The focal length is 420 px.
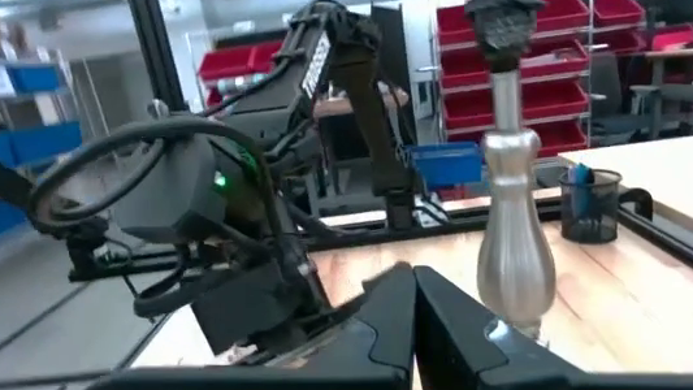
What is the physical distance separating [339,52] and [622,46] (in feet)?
14.335

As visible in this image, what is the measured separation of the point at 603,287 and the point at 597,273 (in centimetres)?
3.6

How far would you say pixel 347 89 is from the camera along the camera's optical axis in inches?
23.27

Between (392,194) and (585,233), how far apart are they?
31.9cm

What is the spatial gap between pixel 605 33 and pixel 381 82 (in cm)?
423.6

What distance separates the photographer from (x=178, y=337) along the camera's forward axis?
58.3cm

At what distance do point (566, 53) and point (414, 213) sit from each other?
3.372 meters

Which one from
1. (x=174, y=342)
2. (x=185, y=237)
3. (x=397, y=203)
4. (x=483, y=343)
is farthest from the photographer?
(x=397, y=203)

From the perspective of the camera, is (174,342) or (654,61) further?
(654,61)

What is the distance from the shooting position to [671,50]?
3430mm

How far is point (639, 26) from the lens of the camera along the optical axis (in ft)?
12.417

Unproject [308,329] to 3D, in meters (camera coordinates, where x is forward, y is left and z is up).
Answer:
(0.265, 0.023, -0.085)

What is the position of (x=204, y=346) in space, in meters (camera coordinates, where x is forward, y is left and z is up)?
(0.548, 0.182, -0.196)

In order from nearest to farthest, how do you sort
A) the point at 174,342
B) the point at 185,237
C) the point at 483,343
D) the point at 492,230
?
1. the point at 483,343
2. the point at 185,237
3. the point at 492,230
4. the point at 174,342

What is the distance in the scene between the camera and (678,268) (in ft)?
1.697

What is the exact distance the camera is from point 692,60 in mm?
3269

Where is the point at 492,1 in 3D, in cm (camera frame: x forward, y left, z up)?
(25.4, -9.0, 11.8)

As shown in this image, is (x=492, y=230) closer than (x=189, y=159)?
No

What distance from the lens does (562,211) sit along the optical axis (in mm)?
663

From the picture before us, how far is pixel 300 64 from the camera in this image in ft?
1.295

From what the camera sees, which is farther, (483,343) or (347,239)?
(347,239)

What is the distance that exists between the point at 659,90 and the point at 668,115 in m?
0.253

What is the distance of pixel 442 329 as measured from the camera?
7.2 cm
